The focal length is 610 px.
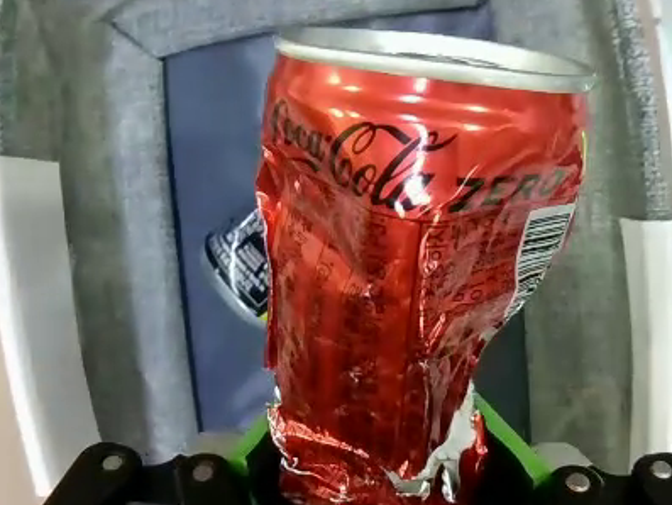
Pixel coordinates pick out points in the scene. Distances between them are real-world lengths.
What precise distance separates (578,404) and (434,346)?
184 millimetres

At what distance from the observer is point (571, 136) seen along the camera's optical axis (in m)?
0.089

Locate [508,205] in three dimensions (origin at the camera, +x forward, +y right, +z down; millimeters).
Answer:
(87, 25, -7)

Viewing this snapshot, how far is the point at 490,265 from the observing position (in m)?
0.092

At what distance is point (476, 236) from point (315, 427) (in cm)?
4.4

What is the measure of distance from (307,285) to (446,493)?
52 mm

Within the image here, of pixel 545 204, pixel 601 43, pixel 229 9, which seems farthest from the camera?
pixel 229 9

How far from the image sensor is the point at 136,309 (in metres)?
0.275

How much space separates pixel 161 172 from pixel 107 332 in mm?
79

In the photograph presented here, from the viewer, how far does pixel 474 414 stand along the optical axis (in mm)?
119

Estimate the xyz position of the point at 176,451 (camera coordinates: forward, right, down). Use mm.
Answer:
(283, -78, 97)

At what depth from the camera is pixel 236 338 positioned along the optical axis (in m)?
0.285

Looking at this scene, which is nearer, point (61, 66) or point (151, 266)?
point (61, 66)

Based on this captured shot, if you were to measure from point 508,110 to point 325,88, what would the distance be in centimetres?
2.6

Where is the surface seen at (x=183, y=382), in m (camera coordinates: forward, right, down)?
(0.285, -0.073, 0.062)

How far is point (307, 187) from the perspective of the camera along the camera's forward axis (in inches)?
3.58

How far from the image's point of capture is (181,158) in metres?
0.282

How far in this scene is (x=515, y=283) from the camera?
98mm

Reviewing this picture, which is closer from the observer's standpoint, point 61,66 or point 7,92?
point 7,92

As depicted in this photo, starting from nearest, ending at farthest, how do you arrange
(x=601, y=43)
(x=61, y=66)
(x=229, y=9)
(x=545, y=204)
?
(x=545, y=204) < (x=601, y=43) < (x=61, y=66) < (x=229, y=9)

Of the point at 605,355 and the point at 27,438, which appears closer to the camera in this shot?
the point at 27,438

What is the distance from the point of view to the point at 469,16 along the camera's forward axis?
254 mm
